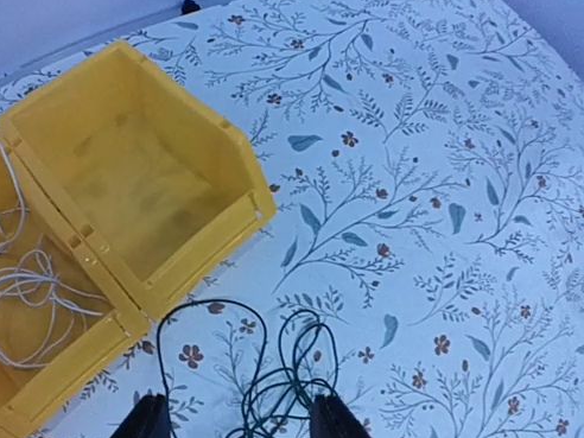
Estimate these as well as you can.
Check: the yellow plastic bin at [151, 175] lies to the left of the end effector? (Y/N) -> Y.
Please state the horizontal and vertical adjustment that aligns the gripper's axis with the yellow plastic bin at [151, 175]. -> 0.073 m left, 0.029 m down.
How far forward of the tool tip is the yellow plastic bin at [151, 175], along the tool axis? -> 0.245 m forward.
